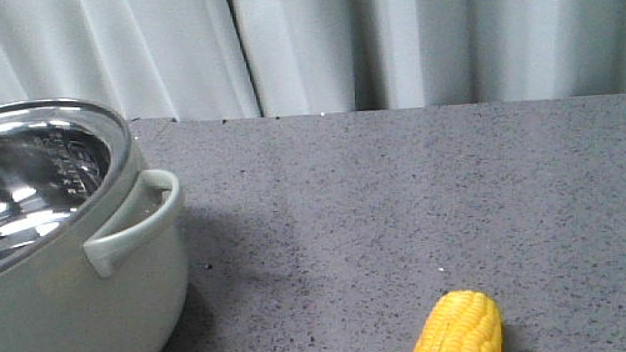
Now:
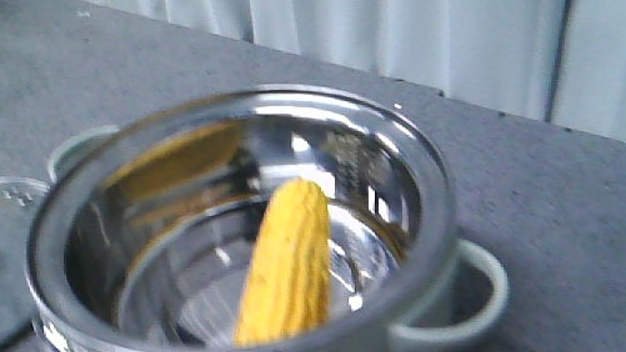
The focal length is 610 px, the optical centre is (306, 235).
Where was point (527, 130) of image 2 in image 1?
[246, 126]
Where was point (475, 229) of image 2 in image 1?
[214, 204]
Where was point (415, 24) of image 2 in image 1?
[125, 65]
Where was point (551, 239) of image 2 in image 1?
[276, 194]
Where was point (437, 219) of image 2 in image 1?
[121, 160]
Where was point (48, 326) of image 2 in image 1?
out of view
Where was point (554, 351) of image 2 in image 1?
[289, 269]
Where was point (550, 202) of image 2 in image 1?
[271, 170]
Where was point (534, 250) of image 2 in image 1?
[264, 206]
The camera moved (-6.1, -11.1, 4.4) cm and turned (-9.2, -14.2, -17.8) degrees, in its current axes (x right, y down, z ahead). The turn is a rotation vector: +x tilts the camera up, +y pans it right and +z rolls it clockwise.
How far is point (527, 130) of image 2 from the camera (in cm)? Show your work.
In image 1: (246, 126)
Lens distortion: small
Without the rotation = (246, 126) rotated by (9.2, 14.2, 17.8) degrees = (451, 30)
Shift in y = 30 - 130 = -100 px
Pixels from centre = 30 - 235 = -205 px
Depth = (focal length * move down - pixels from centre * move ahead) / shift = (610 * (-11.1) - (-205) * 4.4) / (-100) = (-6771 - (-902)) / (-100) = -5869 / (-100) = 58.7 cm
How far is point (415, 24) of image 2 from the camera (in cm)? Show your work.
In image 1: (125, 65)
Lens distortion: small
Without the rotation = (125, 65) rotated by (9.2, 14.2, 17.8) degrees = (350, -65)
Shift in y = -65 - 24 = -89 px
Pixels from centre = -65 - 235 = -300 px
Depth = (focal length * move down - pixels from centre * move ahead) / shift = (610 * (-11.1) - (-300) * 4.4) / (-89) = (-6771 - (-1320)) / (-89) = -5451 / (-89) = 61.2 cm
